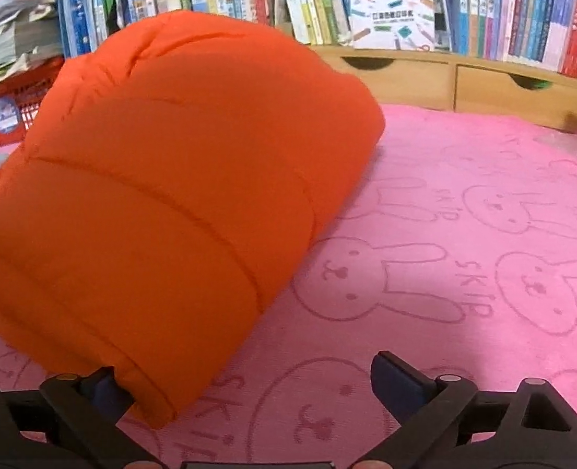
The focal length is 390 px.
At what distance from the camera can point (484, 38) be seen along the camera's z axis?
1.478ft

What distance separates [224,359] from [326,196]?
0.105 m

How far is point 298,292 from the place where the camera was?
22.0cm

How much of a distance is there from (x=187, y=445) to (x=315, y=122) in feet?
0.583

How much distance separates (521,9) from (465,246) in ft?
1.452

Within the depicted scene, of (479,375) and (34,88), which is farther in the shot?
(34,88)

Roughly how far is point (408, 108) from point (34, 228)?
19.17 inches

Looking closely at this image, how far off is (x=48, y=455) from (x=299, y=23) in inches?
24.15

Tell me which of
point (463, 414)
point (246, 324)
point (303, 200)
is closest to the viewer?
point (463, 414)

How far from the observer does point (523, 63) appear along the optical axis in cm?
46.7

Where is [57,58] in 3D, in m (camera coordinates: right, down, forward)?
(-0.372, -0.300, 0.519)

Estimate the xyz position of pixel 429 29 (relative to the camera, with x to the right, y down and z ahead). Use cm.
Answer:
(19.3, -27.7, 45.2)

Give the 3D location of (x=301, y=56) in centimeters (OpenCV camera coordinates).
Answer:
(1.0, -12.1, 24.8)

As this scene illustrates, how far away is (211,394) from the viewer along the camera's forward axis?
0.537 feet

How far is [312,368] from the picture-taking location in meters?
0.174

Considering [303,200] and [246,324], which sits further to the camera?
[303,200]

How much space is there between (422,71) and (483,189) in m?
0.245

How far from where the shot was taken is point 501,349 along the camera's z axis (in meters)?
0.174

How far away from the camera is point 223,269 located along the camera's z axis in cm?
14.2

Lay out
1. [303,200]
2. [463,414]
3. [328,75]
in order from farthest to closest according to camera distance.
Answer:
[328,75] → [303,200] → [463,414]

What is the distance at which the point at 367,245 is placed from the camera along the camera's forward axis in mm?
255

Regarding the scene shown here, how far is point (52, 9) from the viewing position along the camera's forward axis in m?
0.485

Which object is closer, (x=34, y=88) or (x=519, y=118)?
(x=519, y=118)
